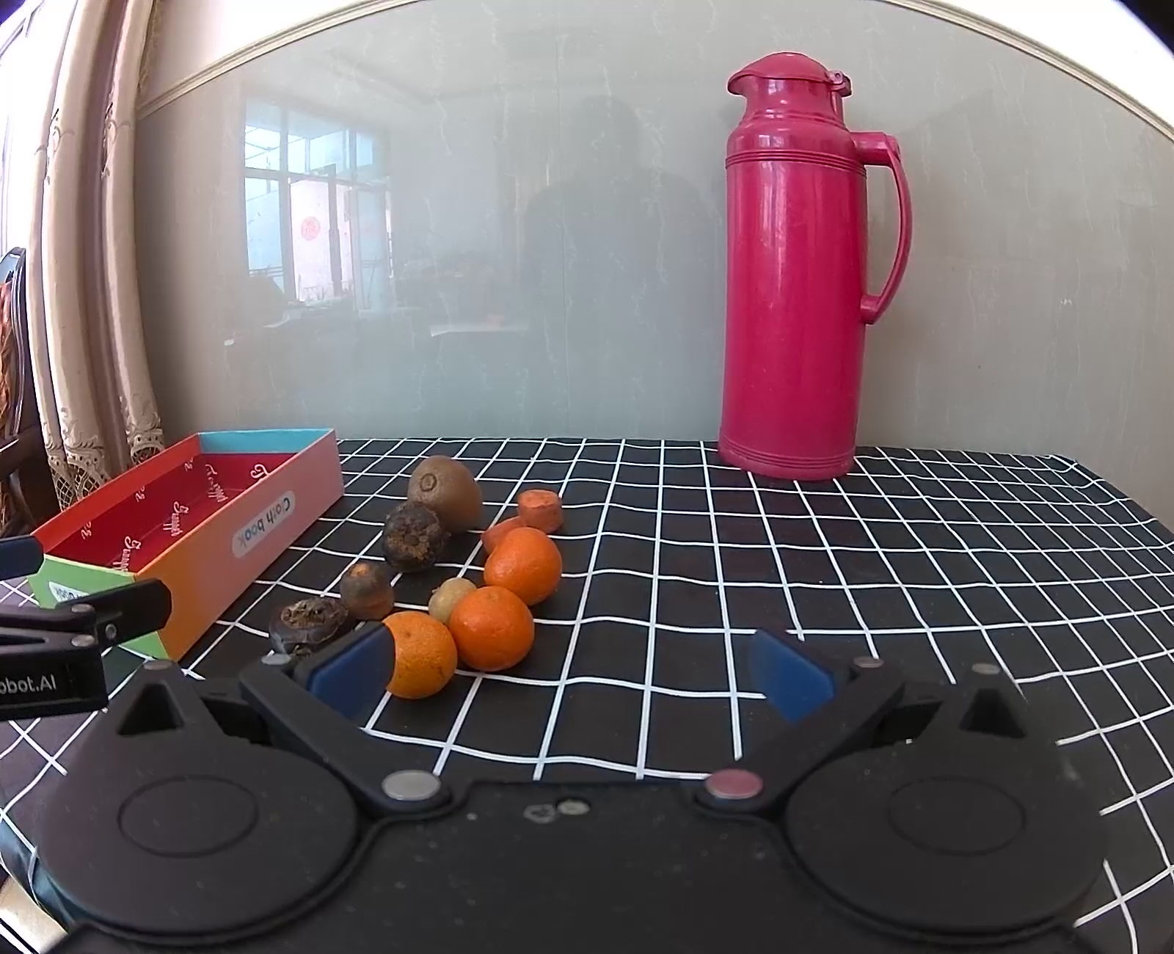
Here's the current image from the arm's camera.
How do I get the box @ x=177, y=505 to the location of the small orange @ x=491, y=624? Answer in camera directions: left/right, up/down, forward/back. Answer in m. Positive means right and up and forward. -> [0.339, -0.052, -0.173]
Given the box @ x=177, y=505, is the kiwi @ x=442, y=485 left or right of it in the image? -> right
